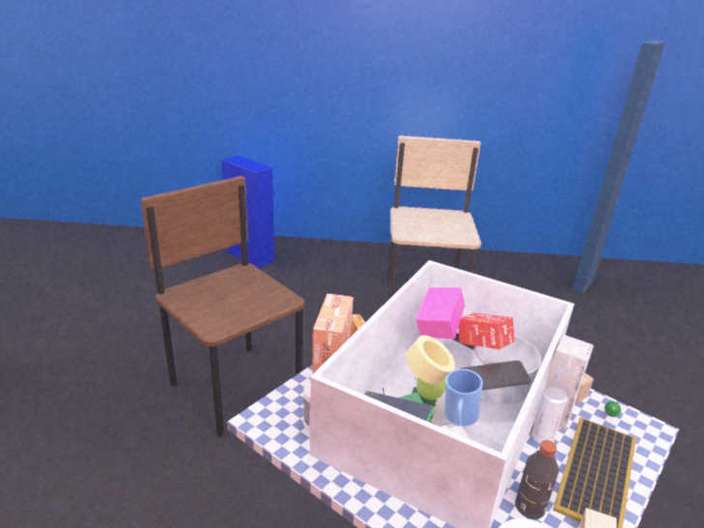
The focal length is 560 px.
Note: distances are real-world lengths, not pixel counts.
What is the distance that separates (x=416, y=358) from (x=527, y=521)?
0.392m

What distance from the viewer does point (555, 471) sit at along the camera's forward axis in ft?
3.449

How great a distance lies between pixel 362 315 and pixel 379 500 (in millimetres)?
1842

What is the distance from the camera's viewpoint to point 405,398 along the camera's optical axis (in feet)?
3.975

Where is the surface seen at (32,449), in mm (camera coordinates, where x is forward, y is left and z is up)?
(2074, 1168, -683)

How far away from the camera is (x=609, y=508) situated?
1115 millimetres

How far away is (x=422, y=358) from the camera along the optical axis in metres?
1.246

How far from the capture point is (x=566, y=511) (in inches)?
43.58

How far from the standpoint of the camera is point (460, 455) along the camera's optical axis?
1000 mm

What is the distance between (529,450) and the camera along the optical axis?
126.4cm

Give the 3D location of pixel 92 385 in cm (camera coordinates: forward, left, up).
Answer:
(239.1, 109.6, -51.6)

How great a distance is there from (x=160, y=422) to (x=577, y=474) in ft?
5.322

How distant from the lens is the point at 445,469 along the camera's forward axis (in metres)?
1.031

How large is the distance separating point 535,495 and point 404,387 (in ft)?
1.445

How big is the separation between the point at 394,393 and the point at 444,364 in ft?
0.579

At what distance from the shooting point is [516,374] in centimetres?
133.1

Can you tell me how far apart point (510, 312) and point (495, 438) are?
362mm

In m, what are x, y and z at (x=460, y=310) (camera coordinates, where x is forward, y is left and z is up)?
(1.431, -0.277, -0.121)
